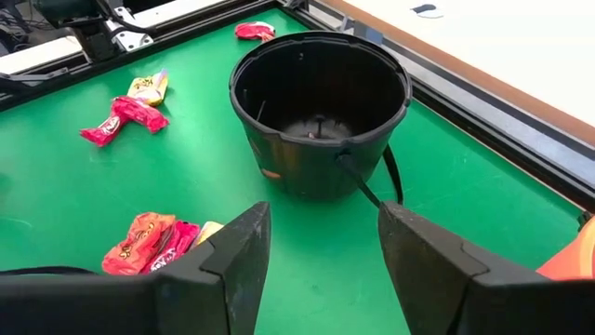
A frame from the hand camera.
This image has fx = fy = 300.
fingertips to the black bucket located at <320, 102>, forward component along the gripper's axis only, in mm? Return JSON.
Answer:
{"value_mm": 319}
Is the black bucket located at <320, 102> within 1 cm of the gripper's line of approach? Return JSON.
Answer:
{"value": false}
